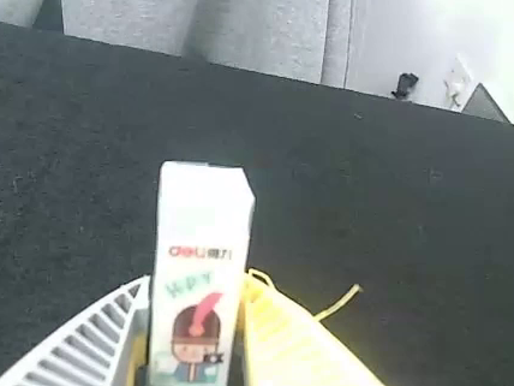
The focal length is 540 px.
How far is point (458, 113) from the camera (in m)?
0.45
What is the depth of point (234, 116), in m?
0.39
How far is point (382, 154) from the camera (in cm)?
38.7
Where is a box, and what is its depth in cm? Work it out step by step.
Pixel: (186, 343)
Endpoints: (151, 304), (236, 310)
Span in pixels = √((236 − 151)² + (310 − 304)²) = 85 px
True span ≈ 1.8 cm
Distance = focal length × true span / span in pixels = 540 × 1.8 / 85 = 11.4 cm
